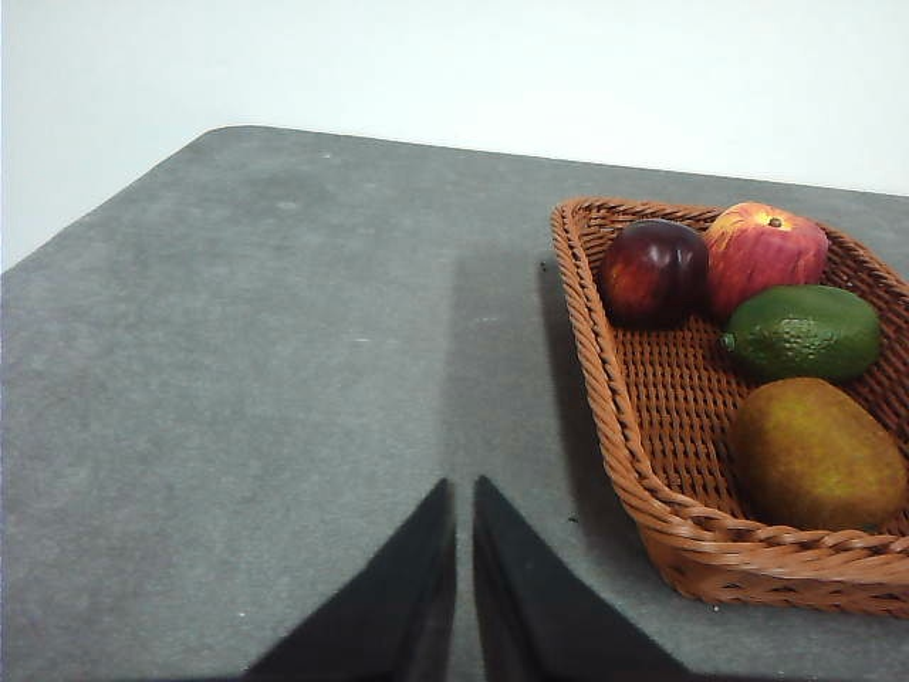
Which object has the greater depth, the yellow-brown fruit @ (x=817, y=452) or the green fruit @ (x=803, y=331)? the green fruit
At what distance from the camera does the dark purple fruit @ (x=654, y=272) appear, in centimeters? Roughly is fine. approx. 36 cm
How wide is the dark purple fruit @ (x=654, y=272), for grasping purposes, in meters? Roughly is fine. approx. 0.06 m
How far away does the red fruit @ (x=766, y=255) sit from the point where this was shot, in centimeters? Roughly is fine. approx. 36 cm
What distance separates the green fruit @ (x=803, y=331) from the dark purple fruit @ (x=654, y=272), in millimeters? approx. 81 mm
